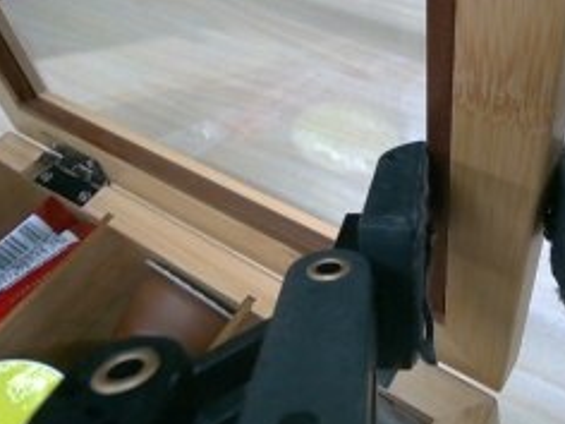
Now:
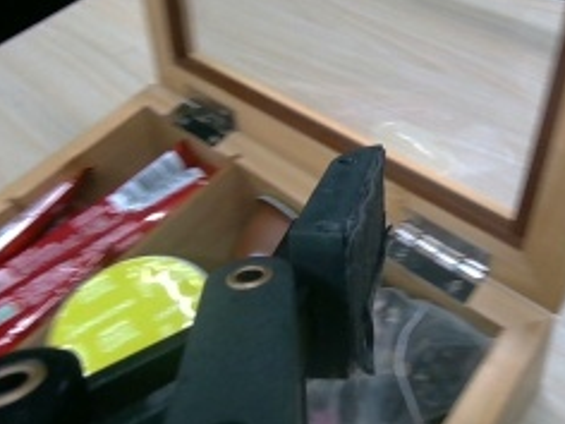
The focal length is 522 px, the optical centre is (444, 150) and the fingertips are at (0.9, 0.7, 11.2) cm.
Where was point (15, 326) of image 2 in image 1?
out of view
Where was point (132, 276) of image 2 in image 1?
out of view
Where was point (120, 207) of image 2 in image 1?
out of view
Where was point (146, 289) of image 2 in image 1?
out of view
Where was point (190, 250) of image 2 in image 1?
[54, 342]
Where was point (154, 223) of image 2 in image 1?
[7, 313]
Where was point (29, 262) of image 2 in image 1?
out of view
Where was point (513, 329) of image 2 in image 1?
[448, 419]
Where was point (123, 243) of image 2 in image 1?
out of view
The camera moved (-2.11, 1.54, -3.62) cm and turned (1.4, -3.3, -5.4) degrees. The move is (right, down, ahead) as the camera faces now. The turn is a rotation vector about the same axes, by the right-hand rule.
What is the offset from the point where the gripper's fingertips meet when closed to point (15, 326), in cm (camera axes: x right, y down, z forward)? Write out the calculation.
Match in image 1: out of view, so can't triangulate
Depth by eye ≈ 18.4 cm
Right of the camera ≈ -15.3 cm
Down from the camera ≈ 6.3 cm
From the fingertips = (right, down, depth) - fingertips = (-15.3, 6.3, 18.4) - (0.9, 0.7, 11.2) = (-16.2, 5.6, 7.2) cm
Between the fingers? no
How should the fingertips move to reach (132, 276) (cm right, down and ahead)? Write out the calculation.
Match in image 1: out of view, so can't triangulate
Depth by eye ≈ 19.4 cm
Right of the camera = (x - centre x) × depth / focal length = (132 - 444) × 19.4 / 522 = -11.6 cm
Down from the camera = (y - centre y) × depth / focal length = (276 - 150) × 19.4 / 522 = 4.7 cm
From the fingertips = (right, down, depth) - fingertips = (-11.6, 4.7, 19.4) - (0.9, 0.7, 11.2) = (-12.5, 4.0, 8.2) cm
Between the fingers? no
